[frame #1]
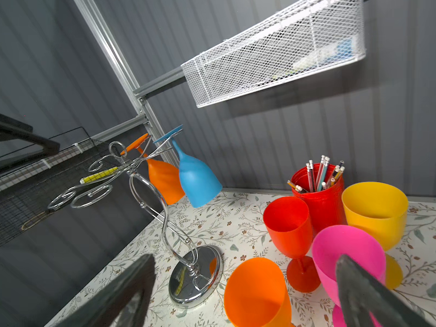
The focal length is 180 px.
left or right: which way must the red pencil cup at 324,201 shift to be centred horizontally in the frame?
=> left
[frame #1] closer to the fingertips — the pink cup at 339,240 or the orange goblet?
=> the pink cup
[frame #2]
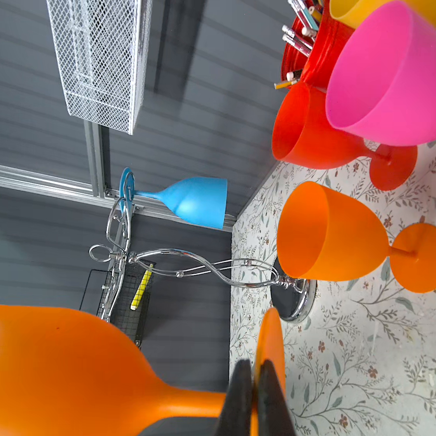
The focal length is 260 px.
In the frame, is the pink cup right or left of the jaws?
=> right
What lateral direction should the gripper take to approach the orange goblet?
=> right
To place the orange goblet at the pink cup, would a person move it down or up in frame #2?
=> up
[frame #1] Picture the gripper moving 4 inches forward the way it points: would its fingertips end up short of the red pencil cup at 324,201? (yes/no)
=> yes
